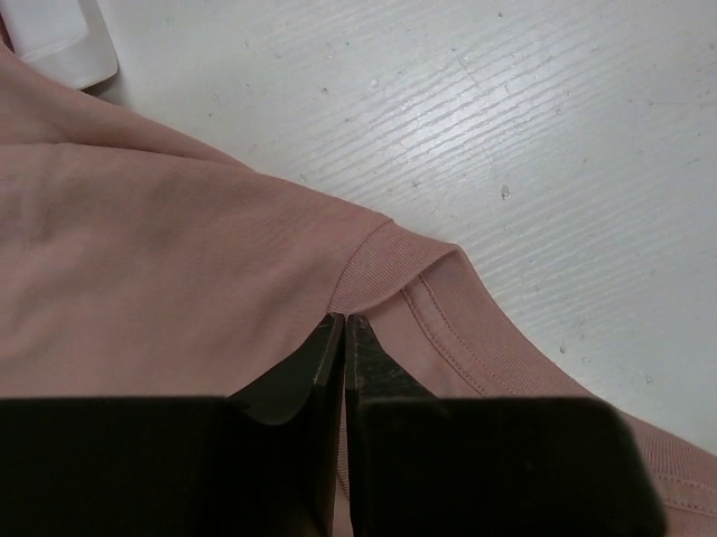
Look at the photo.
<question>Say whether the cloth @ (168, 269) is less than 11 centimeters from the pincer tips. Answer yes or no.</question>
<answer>Yes</answer>
